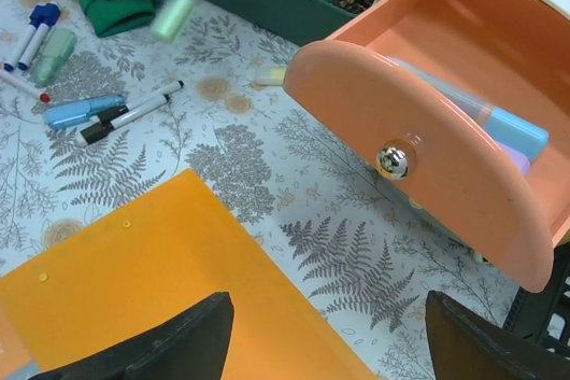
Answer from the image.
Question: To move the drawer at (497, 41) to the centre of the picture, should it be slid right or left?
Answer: left

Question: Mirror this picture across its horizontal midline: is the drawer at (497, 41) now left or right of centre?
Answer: right

